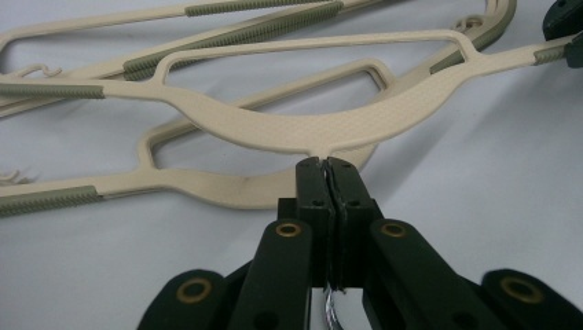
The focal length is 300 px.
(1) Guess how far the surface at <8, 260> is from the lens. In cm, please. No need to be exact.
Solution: The surface at <8, 260> sits about 14 cm away.
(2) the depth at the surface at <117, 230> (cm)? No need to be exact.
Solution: Its depth is about 15 cm.
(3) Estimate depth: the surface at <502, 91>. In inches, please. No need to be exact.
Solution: Looks like 8 in.
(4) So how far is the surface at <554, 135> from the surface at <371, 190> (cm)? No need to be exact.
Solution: Roughly 12 cm in a straight line.
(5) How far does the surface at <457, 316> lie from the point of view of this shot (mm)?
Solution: Its depth is about 50 mm.
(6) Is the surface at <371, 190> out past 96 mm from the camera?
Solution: yes
